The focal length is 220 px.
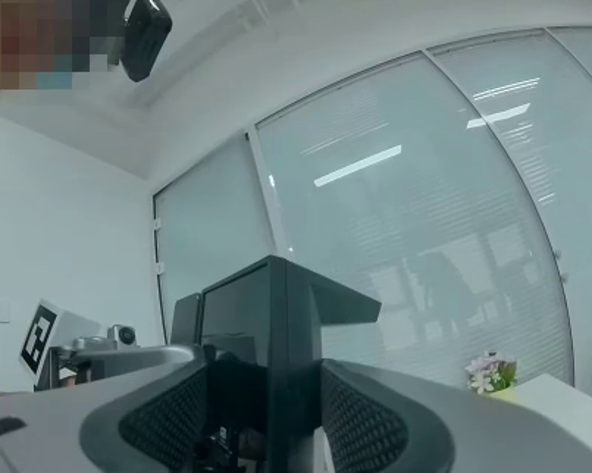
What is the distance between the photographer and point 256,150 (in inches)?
47.20

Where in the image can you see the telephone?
[269, 387]

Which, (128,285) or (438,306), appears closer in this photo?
(438,306)

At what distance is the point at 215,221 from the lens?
120.7cm

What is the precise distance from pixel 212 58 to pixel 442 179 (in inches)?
80.30

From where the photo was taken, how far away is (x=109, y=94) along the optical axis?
1387 mm

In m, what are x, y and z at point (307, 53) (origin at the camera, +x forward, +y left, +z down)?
(1.236, -0.111, -1.184)

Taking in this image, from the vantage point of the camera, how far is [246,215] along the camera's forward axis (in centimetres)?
113.7

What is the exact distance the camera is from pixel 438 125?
2.990 ft

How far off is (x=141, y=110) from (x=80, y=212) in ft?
4.572

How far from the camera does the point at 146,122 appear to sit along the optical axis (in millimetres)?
1764

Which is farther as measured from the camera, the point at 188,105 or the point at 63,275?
the point at 188,105

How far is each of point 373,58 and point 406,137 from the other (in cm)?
56.0

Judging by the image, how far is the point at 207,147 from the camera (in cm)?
134.6

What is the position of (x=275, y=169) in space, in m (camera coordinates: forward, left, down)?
(1.154, 0.104, -0.355)

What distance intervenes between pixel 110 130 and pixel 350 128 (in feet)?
6.103

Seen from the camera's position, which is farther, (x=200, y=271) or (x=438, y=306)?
(x=200, y=271)

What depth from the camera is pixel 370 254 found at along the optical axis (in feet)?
2.969
